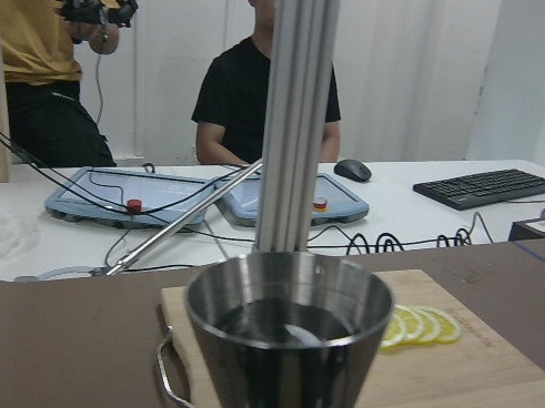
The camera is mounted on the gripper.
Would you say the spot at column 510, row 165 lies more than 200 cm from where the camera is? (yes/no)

no

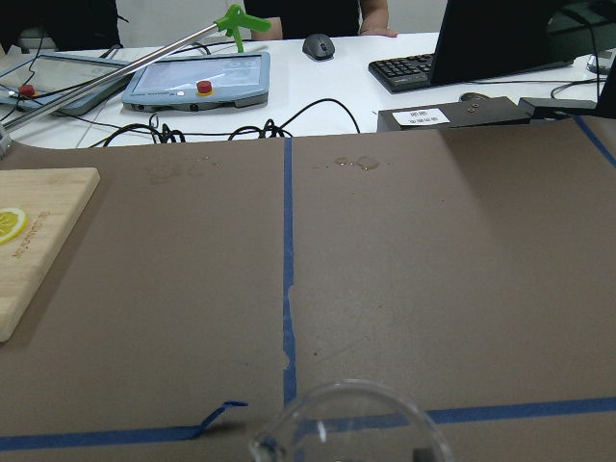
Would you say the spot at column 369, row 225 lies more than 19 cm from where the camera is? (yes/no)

yes

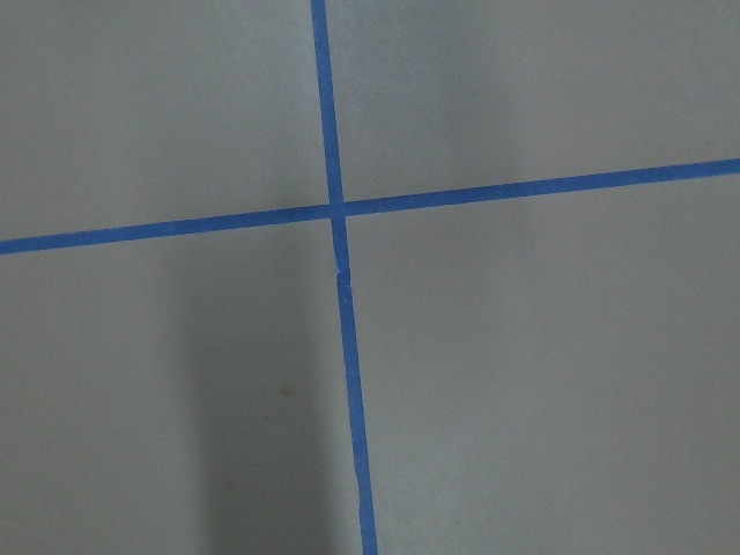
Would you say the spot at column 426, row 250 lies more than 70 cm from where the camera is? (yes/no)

no

